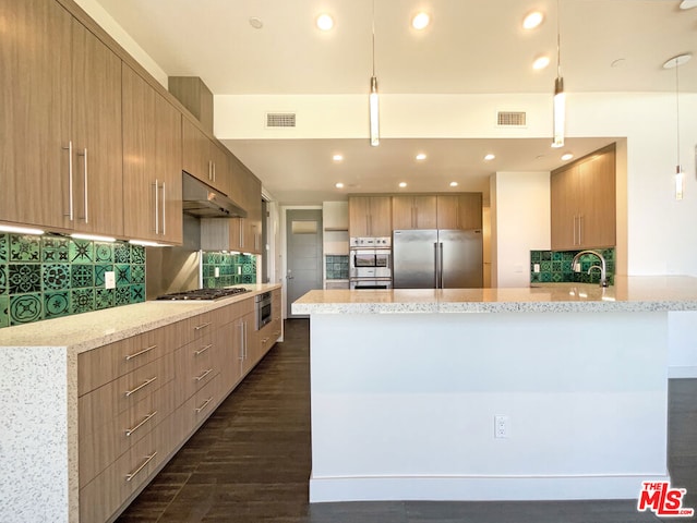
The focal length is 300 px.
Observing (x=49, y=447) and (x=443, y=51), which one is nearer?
(x=49, y=447)

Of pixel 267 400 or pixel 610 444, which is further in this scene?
pixel 267 400

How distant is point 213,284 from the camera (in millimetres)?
3449

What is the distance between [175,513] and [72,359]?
0.96 metres

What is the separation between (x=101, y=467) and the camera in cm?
124

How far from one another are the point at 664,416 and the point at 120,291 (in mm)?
3257

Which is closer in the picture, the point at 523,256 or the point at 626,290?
the point at 626,290

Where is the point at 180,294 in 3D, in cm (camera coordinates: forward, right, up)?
(253, -141, -28)

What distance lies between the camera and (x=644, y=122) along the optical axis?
2.91 meters

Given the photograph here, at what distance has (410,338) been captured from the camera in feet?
5.01

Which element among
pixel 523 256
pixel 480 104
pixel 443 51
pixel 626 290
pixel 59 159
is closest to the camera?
pixel 59 159

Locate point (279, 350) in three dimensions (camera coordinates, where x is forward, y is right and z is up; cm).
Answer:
(418, -96, -124)

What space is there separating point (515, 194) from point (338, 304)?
3739 mm

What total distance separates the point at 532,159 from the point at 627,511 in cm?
327

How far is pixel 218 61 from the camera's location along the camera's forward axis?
7.81 feet

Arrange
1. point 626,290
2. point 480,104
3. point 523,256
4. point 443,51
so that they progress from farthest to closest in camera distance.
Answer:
point 523,256 > point 480,104 > point 443,51 > point 626,290

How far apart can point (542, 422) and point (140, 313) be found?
2.28 metres

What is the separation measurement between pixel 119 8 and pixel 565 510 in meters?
3.79

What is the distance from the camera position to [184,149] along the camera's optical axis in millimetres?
2324

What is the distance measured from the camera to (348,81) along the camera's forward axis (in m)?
2.62

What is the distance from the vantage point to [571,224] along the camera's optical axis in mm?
3670

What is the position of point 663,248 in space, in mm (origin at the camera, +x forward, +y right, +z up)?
(2962, 3101, 123)

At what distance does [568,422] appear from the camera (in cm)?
154
